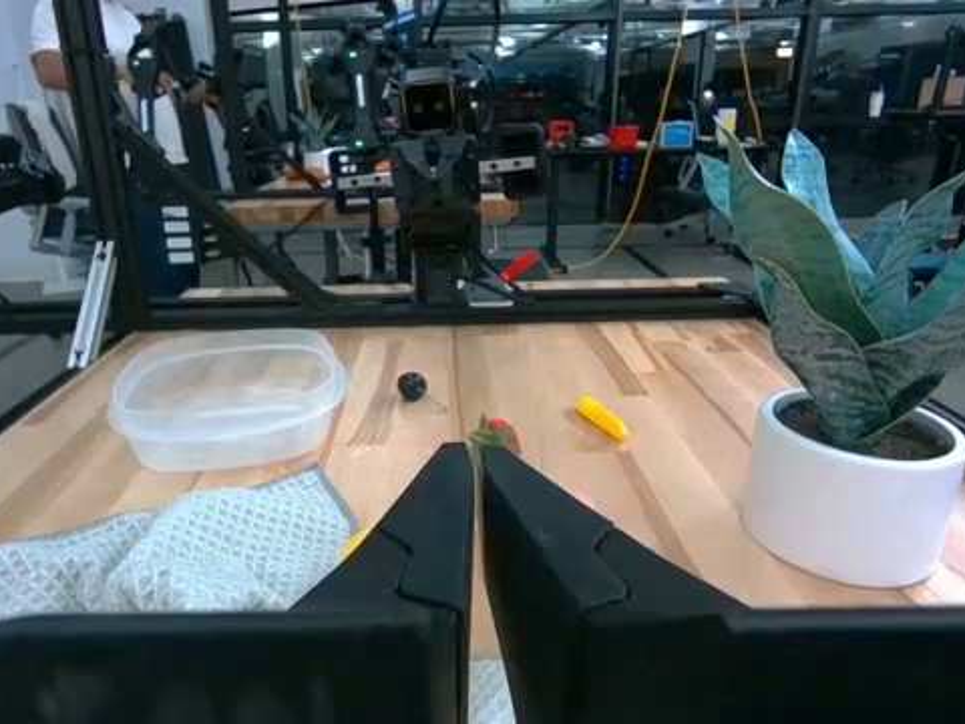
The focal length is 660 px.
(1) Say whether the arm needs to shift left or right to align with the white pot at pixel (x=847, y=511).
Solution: right
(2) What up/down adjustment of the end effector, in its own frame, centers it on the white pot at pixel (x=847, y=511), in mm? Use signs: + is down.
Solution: +132
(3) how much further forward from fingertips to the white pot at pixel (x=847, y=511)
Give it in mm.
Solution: 187
